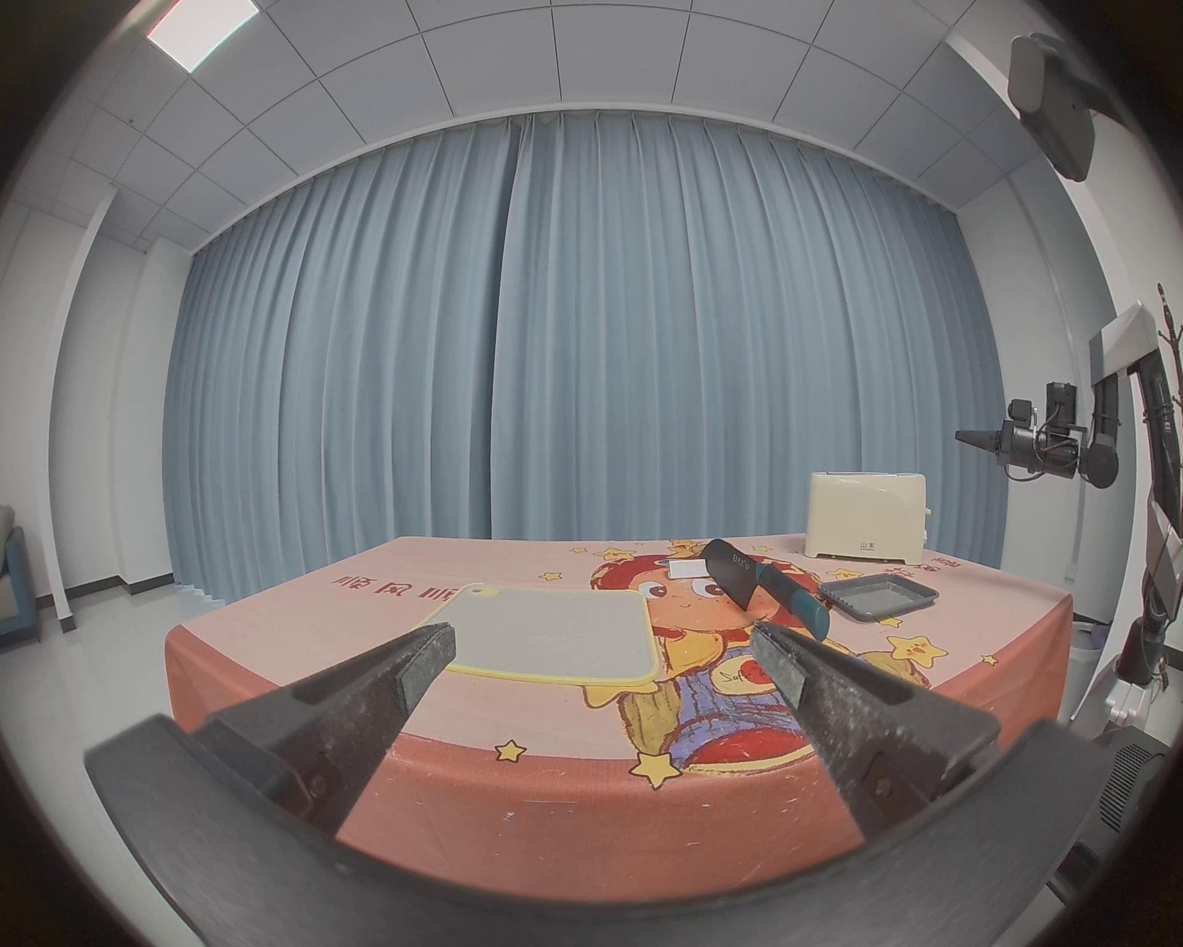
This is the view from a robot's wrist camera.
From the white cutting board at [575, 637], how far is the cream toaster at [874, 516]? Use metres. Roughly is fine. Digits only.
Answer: 0.54
